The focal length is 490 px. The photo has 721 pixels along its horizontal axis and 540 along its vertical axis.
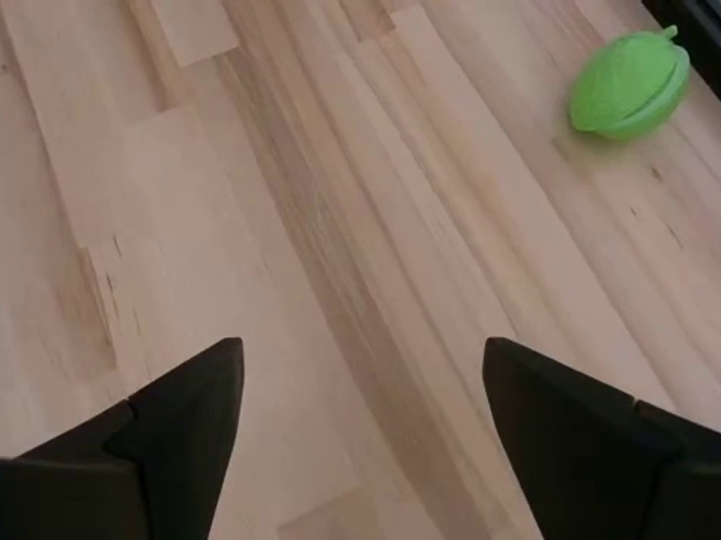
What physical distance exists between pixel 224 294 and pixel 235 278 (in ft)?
0.035

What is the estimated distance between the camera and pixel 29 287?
25.5 centimetres

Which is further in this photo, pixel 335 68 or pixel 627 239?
pixel 335 68

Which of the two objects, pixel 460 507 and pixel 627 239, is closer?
pixel 460 507

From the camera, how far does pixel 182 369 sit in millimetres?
85

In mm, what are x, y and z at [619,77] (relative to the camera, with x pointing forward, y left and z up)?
(273, -139, 104)

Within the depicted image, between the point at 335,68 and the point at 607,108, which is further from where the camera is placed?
the point at 335,68

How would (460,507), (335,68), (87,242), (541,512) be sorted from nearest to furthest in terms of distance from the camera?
(541,512) → (460,507) → (87,242) → (335,68)

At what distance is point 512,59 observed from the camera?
0.315 m

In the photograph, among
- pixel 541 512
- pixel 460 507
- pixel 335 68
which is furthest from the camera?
pixel 335 68

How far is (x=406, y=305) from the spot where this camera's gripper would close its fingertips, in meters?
0.157

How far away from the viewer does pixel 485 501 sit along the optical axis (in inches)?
9.39

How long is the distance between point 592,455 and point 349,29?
0.307 m

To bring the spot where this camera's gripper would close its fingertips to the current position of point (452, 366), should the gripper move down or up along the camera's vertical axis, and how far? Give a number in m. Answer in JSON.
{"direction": "down", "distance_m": 0.031}

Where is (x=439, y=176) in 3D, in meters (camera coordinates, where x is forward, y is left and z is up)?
(0.288, -0.045, 0.054)

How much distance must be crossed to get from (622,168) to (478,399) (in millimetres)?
163

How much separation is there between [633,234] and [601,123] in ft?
0.212

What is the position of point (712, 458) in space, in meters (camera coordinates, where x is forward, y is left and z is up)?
(0.061, -0.042, -0.023)

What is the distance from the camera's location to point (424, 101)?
0.994 ft

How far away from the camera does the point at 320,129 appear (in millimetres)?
293

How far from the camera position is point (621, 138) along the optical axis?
0.281 meters

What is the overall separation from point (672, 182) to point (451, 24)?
0.541ft

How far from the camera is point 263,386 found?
24.8cm

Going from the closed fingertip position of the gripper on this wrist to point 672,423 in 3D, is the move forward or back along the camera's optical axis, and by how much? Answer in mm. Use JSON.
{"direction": "back", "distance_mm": 39}

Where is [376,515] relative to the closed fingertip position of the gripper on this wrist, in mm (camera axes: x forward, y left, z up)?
(124, -5, -98)

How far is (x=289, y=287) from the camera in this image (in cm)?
26.4

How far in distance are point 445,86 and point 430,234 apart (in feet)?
0.326
